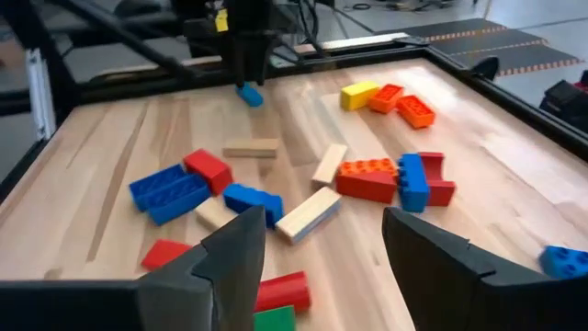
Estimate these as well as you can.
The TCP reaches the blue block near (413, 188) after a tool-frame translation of 0.107 m right, 0.074 m down and 0.189 m forward.
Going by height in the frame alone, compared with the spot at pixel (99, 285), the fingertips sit higher.
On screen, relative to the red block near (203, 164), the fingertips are lower.
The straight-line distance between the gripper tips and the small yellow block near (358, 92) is 0.416 m.
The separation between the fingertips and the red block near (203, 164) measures 0.283 m.
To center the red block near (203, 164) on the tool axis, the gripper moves 0.128 m left and 0.068 m down.
